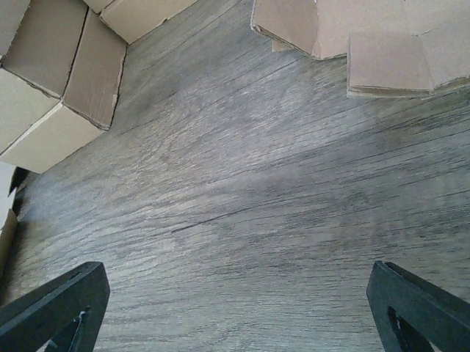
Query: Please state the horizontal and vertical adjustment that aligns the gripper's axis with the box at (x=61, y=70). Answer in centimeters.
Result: Left: 21 centimeters / up: 4 centimeters.
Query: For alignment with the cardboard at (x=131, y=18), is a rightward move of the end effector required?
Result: No.
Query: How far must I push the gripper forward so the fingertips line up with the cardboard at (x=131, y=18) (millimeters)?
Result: 379 millimeters.
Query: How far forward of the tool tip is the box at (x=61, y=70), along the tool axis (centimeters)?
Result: 29 centimeters.
